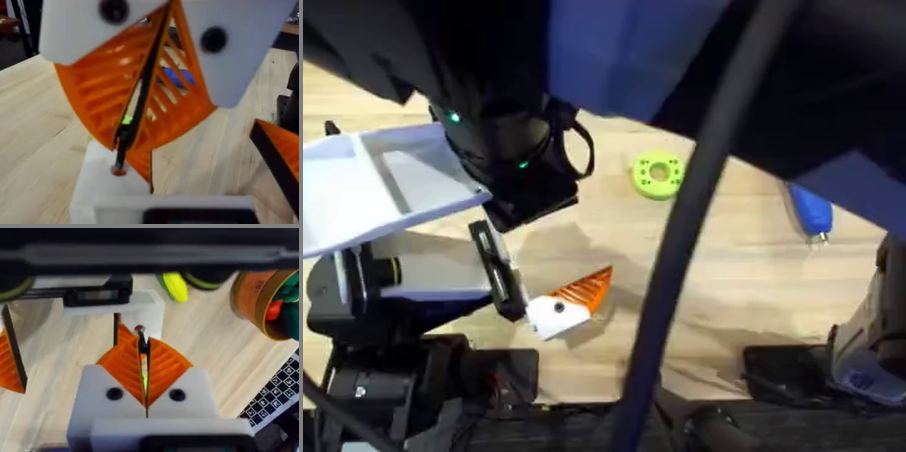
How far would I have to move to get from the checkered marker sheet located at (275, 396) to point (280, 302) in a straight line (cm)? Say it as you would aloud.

one hundred thirty-two centimetres

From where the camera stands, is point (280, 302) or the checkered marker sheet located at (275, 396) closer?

point (280, 302)

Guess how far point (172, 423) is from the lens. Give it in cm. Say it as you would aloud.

eight centimetres

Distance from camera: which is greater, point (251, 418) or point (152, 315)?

point (251, 418)

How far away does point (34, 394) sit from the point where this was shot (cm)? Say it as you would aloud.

forty-three centimetres

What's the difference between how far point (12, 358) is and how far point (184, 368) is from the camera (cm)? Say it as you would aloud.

nine centimetres

